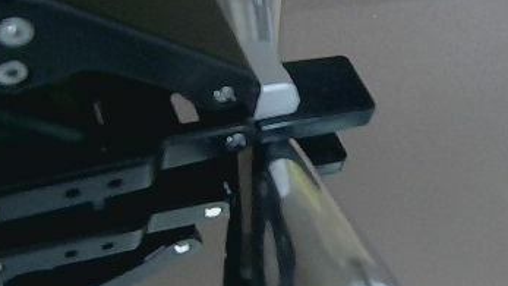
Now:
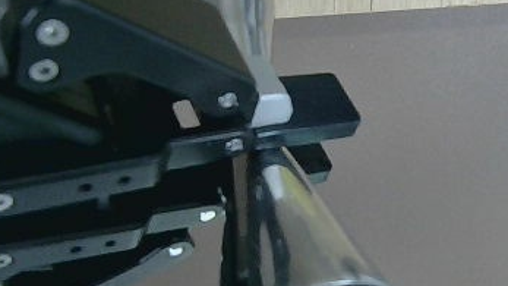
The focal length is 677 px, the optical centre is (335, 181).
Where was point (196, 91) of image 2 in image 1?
[188, 86]
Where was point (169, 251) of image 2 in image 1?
[175, 249]
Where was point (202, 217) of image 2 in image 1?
[207, 214]
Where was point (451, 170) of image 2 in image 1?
[480, 143]
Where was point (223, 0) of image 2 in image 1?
out of view
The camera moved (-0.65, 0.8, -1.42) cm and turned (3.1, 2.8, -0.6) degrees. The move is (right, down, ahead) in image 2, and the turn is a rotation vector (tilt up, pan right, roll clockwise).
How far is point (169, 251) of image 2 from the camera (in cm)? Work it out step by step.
In image 1: (175, 249)
Lens distortion: small
With the camera's turn undone = (175, 249) rotated by (-3.1, -2.8, 0.6) degrees = (137, 285)
Disparity in y = 285 - 251 = 34 px
Pixels from centre = 285 - 181 = 104 px
Depth = (focal length × move down - pixels from centre × move ahead) / disparity = (677 × 0.8 - 104 × (-1.42)) / 34 = (541.6 - (-147.68)) / 34 = 689.28 / 34 = 20.3 cm
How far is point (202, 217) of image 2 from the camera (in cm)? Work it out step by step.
In image 1: (207, 214)
Lens distortion: small
With the camera's turn undone = (207, 214) rotated by (-3.1, -2.8, 0.6) degrees = (171, 250)
Disparity in y = 250 - 217 = 33 px
Pixels from centre = 250 - 181 = 69 px
Depth = (focal length × move down - pixels from centre × move ahead) / disparity = (677 × 0.8 - 69 × (-1.42)) / 33 = (541.6 - (-97.98)) / 33 = 639.58 / 33 = 19.4 cm
